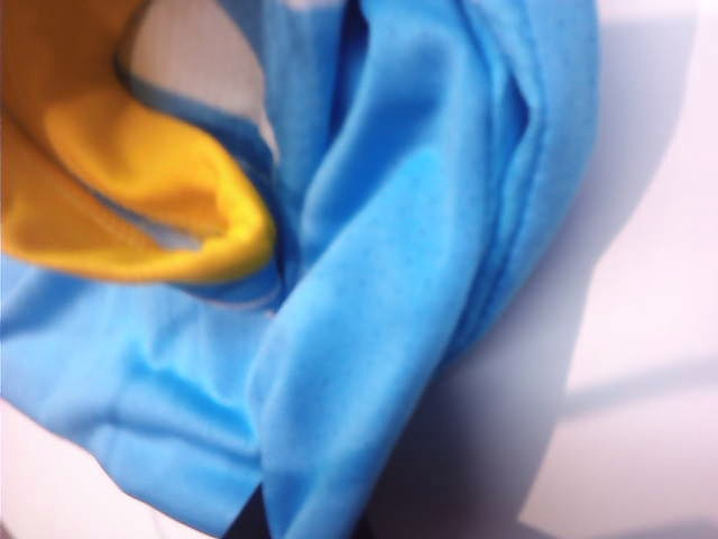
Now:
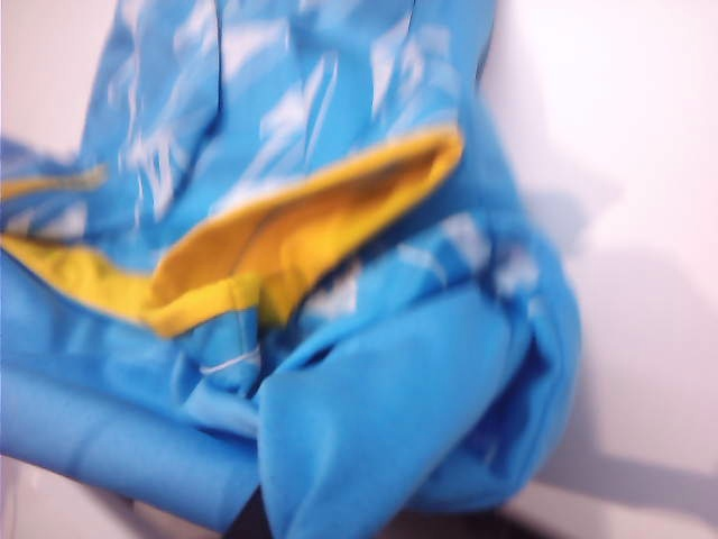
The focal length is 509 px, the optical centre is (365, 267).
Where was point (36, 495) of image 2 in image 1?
out of view
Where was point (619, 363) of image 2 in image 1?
out of view
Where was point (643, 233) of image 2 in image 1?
out of view
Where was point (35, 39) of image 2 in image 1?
out of view
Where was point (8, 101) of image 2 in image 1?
out of view
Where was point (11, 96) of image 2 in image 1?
out of view
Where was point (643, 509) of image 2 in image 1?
out of view
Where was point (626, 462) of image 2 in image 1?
out of view
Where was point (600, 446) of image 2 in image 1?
out of view
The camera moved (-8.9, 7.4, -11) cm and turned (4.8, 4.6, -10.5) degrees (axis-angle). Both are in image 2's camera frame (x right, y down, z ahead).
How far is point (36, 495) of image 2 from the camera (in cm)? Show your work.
Match in image 1: out of view, so can't triangulate
Depth by eye ~ 40.1 cm
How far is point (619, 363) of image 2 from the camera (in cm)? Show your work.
Match in image 1: out of view, so can't triangulate
Depth by eye ~ 18.9 cm
